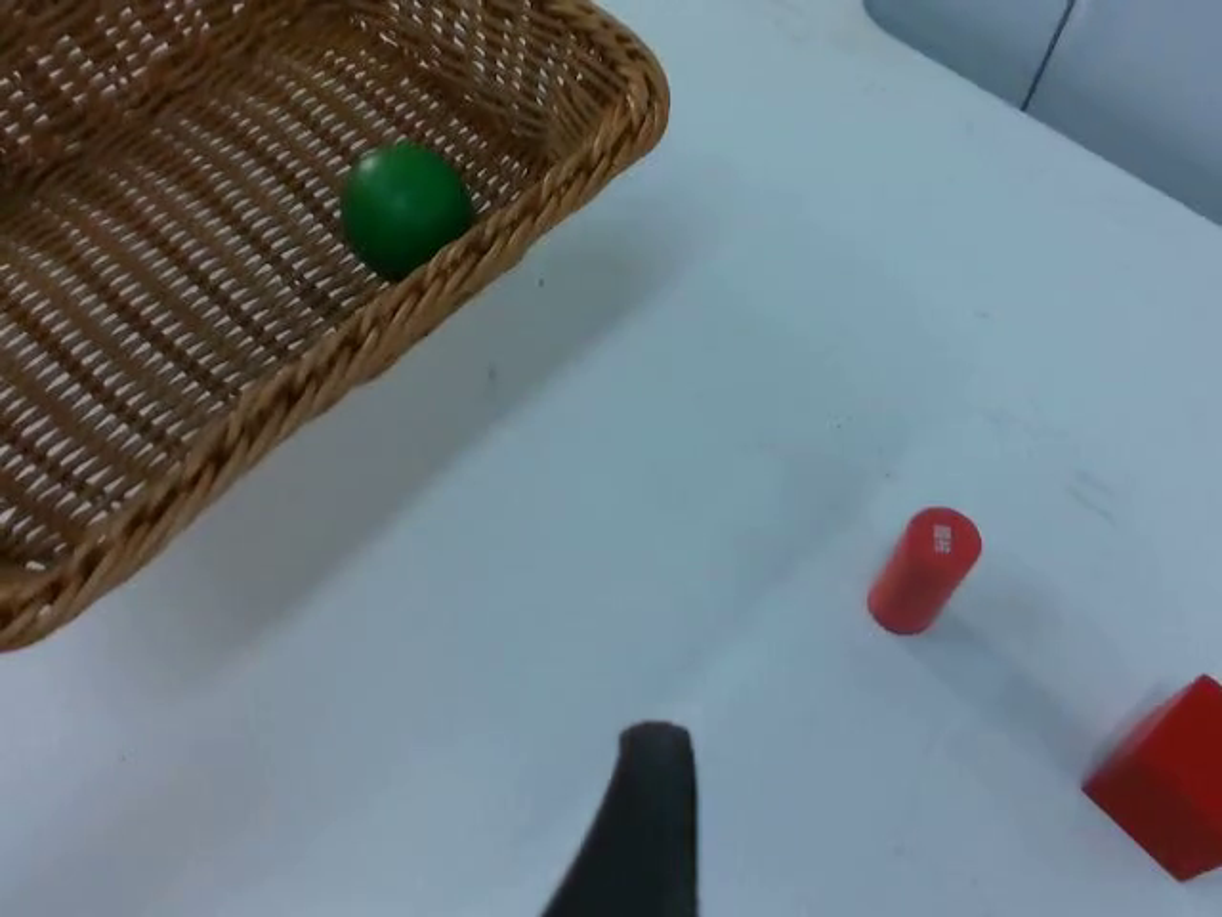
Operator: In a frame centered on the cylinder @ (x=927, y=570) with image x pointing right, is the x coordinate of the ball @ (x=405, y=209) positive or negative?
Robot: negative
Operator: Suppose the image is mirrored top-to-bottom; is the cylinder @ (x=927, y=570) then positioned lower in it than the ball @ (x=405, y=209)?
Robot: no
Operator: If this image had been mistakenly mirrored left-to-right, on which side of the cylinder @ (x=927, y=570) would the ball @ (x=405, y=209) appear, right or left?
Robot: right
